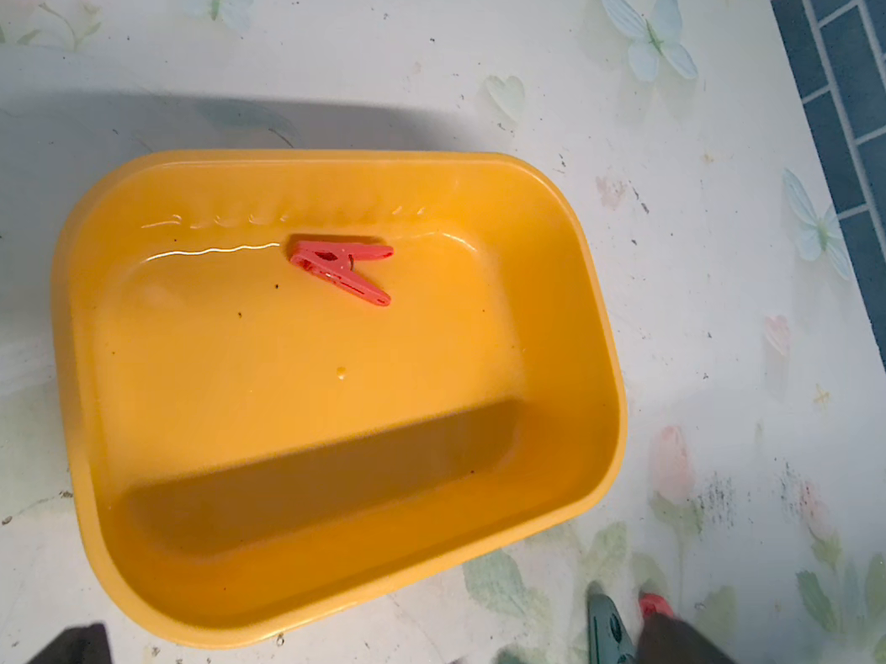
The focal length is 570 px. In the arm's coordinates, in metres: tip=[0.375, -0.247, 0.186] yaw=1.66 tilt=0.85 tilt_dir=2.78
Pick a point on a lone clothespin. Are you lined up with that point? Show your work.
Lone clothespin: at (342, 270)
Going straight down, the gripper lands at: (193, 538)
Gap right in the picture ≈ 0.063 m
Gap up in the picture ≈ 0.118 m
Picture right, in the arm's axes = (cos(yaw), sin(yaw)) = (cos(1.66), sin(1.66)) = (-0.089, 0.996)
Picture up, in the arm's axes = (-sin(yaw), cos(yaw)) = (-0.996, -0.089)
Move = gap right × picture right + gap up × picture up = 0.063 × (-0.089, 0.996) + 0.118 × (-0.996, -0.089) = (-0.123, 0.052) m
Target = tip + move = (0.375, -0.247) + (-0.123, 0.052) = (0.252, -0.195) m
Distance to move = √((-0.123)² + 0.052²) = 0.134 m
Lined up (within 0.02 m)? 0.134 ≥ 0.02, so no
